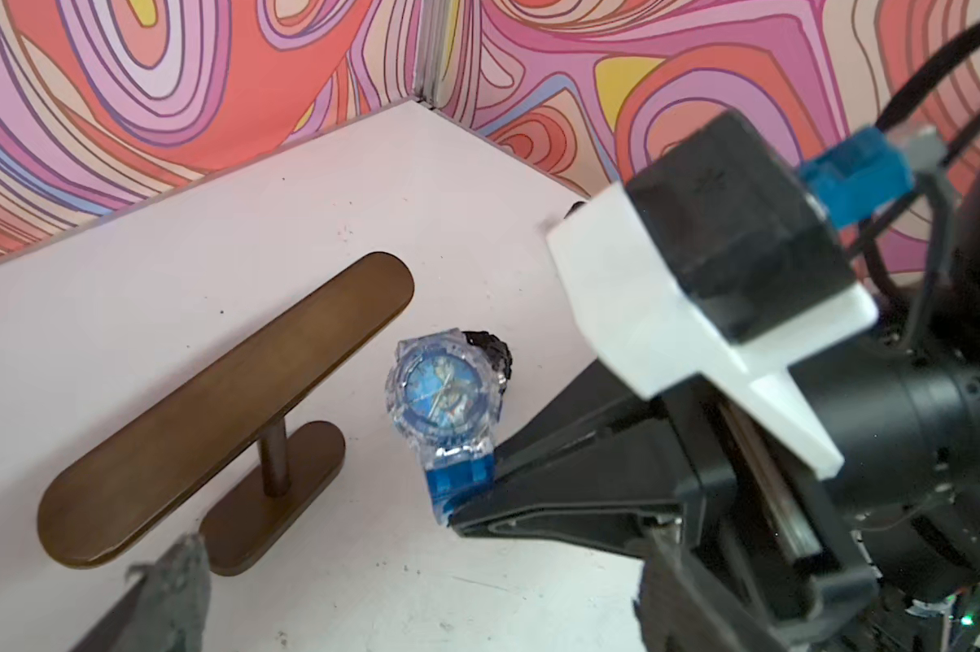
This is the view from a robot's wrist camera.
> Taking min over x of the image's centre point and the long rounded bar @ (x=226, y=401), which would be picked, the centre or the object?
the object
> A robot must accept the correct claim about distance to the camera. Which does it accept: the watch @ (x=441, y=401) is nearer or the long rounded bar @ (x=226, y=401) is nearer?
the watch is nearer
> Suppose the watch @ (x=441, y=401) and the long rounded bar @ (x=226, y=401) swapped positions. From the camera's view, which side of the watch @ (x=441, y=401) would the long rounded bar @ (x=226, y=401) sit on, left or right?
right
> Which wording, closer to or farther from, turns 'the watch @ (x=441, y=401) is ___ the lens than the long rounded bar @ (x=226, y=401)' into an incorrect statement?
farther from
